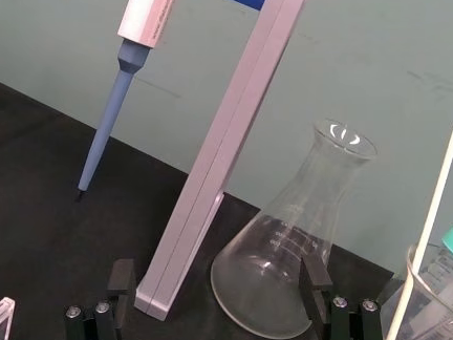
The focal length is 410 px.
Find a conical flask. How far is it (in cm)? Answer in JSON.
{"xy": [257, 268], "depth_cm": 27.4}
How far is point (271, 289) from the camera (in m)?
0.270
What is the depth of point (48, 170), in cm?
37.8
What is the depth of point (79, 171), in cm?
39.2
